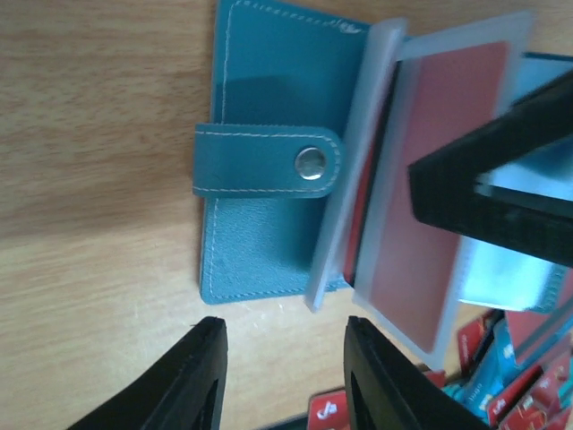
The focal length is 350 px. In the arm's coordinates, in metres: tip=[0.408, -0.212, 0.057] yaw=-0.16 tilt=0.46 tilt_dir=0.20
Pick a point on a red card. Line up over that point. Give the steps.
Red card: pixel (329, 408)
Spot straight below the gripper: (241, 274)
Offset right in the picture ≈ 0.044 m
Offset up in the picture ≈ -0.085 m
Picture right, in the arm's axes = (cos(yaw), sin(yaw)) = (cos(-0.16), sin(-0.16)) = (0.987, -0.159)
Picture up, in the arm's axes = (-sin(yaw), cos(yaw)) = (0.159, 0.987)
Move = offset right × picture right + offset up × picture up = 0.044 × (0.987, -0.159) + (-0.085) × (0.159, 0.987) = (0.030, -0.091) m
Target = tip + move = (0.408, -0.212) + (0.030, -0.091) = (0.438, -0.303) m
Distance to move = √(0.030² + (-0.091)²) = 0.096 m
Lined up to begin with (within 0.02 m)? 0.096 ≥ 0.02, so no
